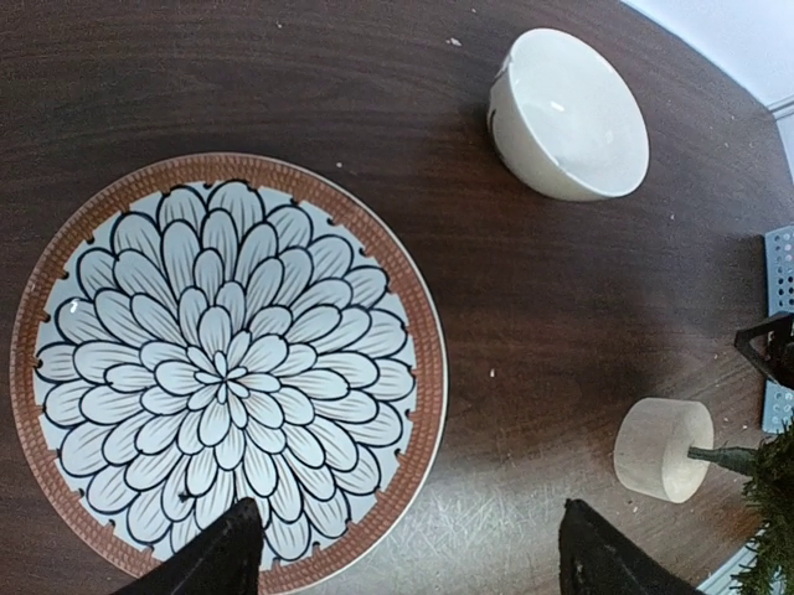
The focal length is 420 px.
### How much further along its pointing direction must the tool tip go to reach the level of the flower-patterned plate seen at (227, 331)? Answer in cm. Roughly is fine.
10 cm

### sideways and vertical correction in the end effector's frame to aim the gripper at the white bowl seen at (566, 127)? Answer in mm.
110 mm right, 97 mm up

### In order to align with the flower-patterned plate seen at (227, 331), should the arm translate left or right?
left

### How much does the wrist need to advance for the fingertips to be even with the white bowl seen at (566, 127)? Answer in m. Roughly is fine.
0.24 m

